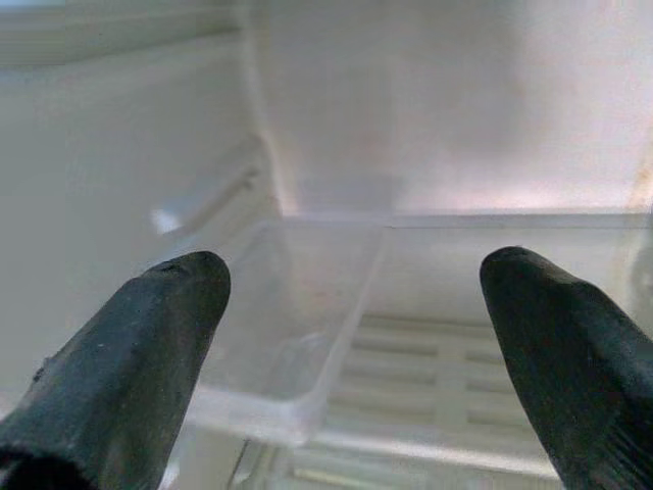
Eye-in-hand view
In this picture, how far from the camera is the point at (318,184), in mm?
404 mm.
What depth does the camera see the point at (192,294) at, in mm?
81 mm.
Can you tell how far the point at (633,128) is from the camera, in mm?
318 mm.
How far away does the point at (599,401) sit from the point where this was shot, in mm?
62 mm.
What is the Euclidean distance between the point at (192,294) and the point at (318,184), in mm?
330 mm.
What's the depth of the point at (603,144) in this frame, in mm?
329 mm.
